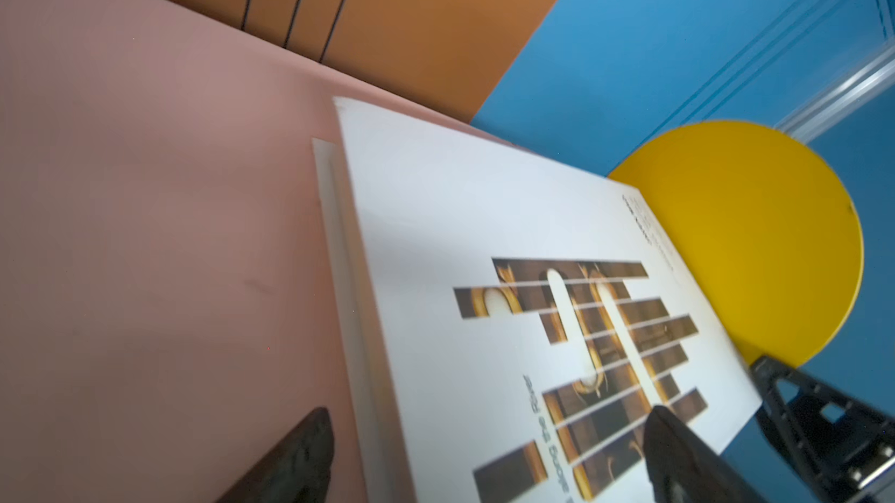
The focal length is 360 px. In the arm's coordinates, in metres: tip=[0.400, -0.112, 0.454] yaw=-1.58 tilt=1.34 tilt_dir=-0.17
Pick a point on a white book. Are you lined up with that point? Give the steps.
White book: at (529, 320)
Where the gripper would land if it went straight down: (468, 442)
Error right in the picture: about 0.026 m
Error up in the picture: about 0.045 m
Picture right, in the arm's axes = (cos(yaw), sin(yaw)) = (cos(-1.58), sin(-1.58)) = (-0.009, -1.000)
Picture up, in the arm's axes = (-sin(yaw), cos(yaw)) = (1.000, -0.009)
Move = error right * picture right + error up * picture up = 0.026 * (-0.009, -1.000) + 0.045 * (1.000, -0.009) = (0.045, -0.026) m
New position = tip + move = (0.400, -0.112) + (0.045, -0.026) = (0.445, -0.138) m
Distance to move = sqrt(0.045^2 + (-0.026)^2) = 0.052 m
Lined up (within 0.02 m)? 0.052 >= 0.02, so no
